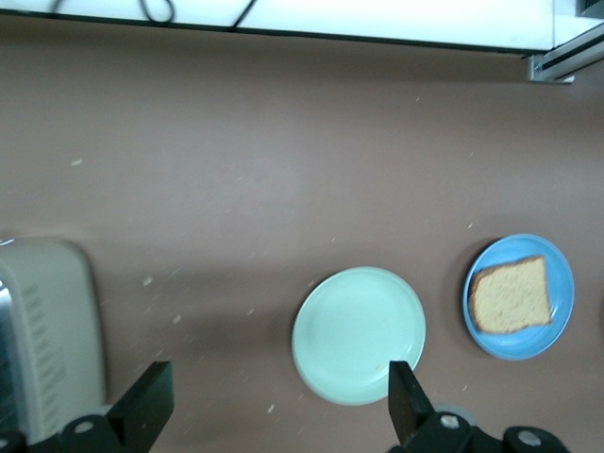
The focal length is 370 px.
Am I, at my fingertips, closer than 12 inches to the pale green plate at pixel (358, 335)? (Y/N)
N
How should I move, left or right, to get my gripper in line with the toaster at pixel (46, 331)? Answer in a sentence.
With respect to the fingers, the toaster at pixel (46, 331) is located on the left.
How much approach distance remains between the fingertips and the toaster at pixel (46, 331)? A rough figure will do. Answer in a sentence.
The axial distance from the jaws to the toaster at pixel (46, 331) is 18 centimeters.
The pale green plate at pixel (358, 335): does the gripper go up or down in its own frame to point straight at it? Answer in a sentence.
For pointing at the pale green plate at pixel (358, 335), the required vertical shift in the gripper's frame is down.
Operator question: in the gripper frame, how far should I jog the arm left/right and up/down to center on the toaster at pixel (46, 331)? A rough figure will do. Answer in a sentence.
The alignment correction needed for the toaster at pixel (46, 331) in the gripper's frame is 24 centimeters left and 5 centimeters down.
